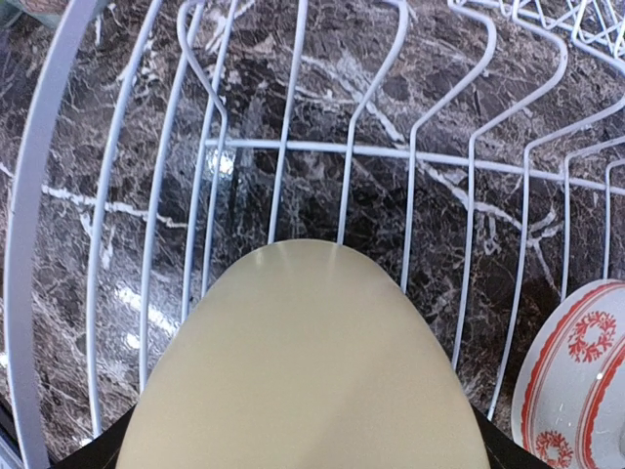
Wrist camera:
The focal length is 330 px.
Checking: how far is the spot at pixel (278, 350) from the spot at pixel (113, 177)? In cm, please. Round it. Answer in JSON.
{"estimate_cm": 18}

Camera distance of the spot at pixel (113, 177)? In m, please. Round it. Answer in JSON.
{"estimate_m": 0.19}

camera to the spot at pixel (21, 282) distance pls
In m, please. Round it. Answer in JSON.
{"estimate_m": 0.07}

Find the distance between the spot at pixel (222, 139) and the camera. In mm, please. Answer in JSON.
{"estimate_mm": 181}

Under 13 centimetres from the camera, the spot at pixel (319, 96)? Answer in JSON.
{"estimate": false}

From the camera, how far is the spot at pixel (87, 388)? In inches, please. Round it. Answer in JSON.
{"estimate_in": 7}

